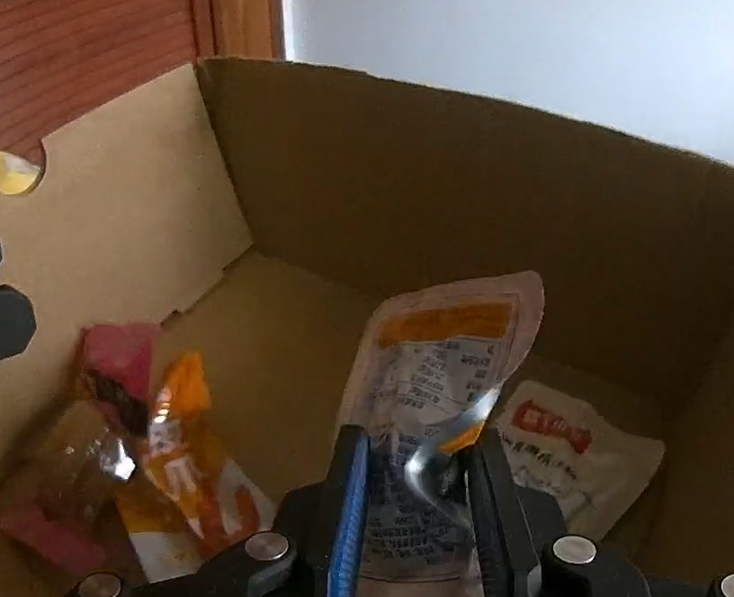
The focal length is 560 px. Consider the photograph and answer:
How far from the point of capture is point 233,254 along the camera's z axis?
1.075ft

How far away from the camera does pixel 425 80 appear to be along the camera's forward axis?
6.189 feet

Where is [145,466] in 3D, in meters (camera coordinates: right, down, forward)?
(-0.087, 0.065, 0.197)

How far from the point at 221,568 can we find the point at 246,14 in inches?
78.82

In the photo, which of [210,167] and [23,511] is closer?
[23,511]

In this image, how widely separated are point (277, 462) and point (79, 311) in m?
0.123

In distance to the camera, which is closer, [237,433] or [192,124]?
[237,433]

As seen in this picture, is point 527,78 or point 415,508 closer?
point 415,508

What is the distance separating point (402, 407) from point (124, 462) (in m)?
0.141

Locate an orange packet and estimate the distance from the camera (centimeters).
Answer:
[187, 476], 19.8 centimeters

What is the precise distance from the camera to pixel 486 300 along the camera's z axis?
5.05 inches

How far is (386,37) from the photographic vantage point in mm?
1851

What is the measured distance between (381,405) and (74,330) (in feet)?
0.642

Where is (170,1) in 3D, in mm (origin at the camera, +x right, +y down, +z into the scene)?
(-374, -542, 872)

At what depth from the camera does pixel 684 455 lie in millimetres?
183

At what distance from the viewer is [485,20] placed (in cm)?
164.0

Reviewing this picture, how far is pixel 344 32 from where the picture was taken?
6.285 ft

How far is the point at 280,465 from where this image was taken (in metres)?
0.227
